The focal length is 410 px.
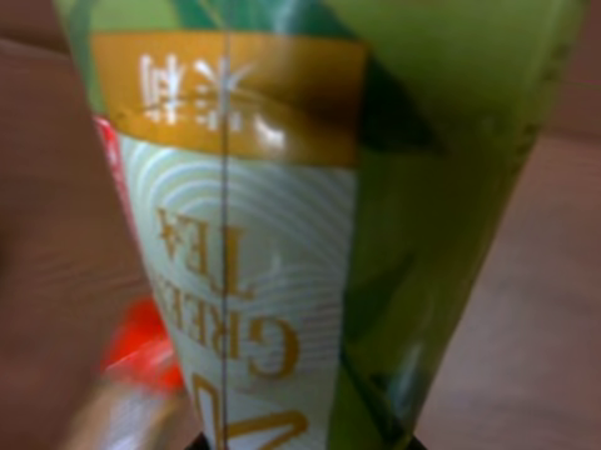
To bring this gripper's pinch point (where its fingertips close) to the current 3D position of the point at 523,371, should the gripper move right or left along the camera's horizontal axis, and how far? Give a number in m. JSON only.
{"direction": "right", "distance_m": 0.185}

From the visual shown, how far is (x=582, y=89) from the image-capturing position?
1.140 ft

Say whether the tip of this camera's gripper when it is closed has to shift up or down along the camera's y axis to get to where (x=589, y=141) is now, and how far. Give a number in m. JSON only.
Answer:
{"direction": "up", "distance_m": 0.116}

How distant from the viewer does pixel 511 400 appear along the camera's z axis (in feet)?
1.075

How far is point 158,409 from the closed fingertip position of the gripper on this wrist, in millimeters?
335

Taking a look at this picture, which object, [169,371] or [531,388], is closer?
[531,388]

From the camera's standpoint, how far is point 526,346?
34.0 cm

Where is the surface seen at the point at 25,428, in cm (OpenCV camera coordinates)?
(-26.1, 19.3, 38.7)

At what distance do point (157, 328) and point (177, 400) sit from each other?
7.1cm

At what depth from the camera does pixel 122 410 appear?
0.377 metres

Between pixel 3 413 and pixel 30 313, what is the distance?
0.096 metres

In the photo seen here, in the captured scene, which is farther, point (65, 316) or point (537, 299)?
point (65, 316)

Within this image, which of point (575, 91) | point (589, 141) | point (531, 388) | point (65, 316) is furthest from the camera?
point (65, 316)

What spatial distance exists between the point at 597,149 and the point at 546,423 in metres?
0.260

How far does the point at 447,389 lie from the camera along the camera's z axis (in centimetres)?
33.9

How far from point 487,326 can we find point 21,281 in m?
0.477

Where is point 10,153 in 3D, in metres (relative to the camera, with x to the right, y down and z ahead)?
(-0.365, -0.091, 0.513)

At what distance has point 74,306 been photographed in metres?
0.423

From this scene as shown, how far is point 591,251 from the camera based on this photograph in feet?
1.171

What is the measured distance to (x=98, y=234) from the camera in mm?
449

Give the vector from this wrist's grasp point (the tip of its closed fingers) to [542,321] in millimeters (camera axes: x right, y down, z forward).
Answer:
(207, 49, 249)

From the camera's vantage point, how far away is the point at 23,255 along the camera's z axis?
45.6 centimetres

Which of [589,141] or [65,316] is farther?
[65,316]

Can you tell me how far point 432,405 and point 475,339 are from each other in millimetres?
67

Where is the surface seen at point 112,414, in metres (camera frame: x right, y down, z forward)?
(-0.175, 0.176, 0.378)

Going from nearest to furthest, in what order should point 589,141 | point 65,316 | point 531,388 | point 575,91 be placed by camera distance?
point 531,388 < point 575,91 < point 589,141 < point 65,316

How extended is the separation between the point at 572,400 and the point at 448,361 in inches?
3.85
